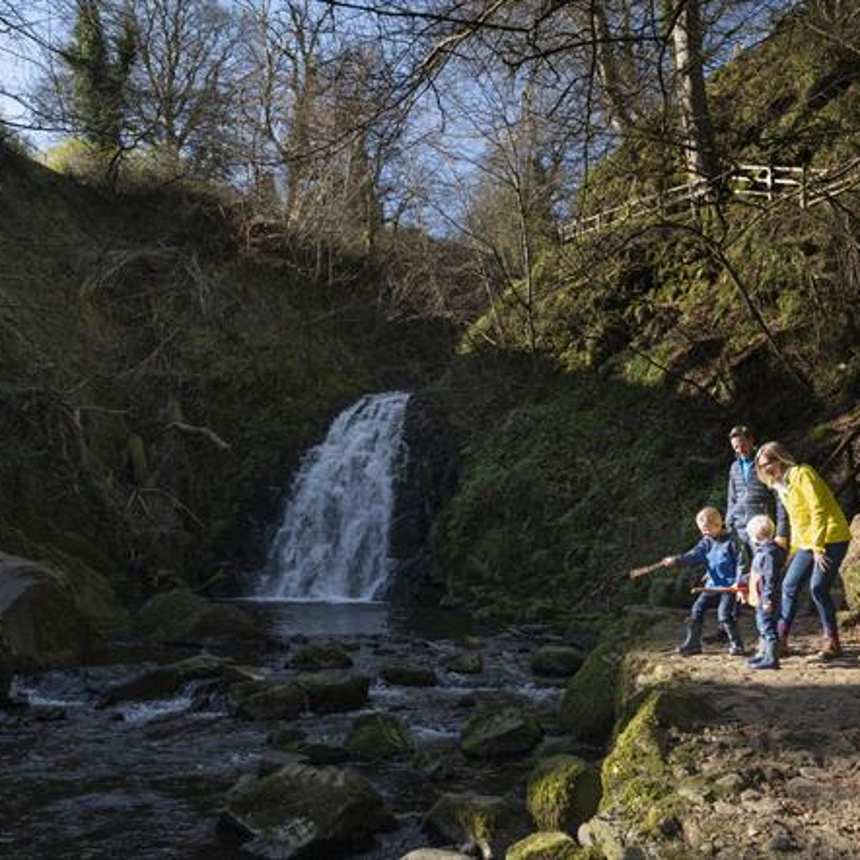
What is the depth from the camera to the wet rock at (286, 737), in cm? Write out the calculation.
Edges: (266, 737), (307, 737)
Actual size parallel to the image plane ≈ 35.1 cm
Apparent size = 307 − 266 = 41 px
Focal length ≈ 940 px
Depth = focal length × actual size ÷ apparent size = 940 × 35.1 ÷ 41 = 804.7 cm
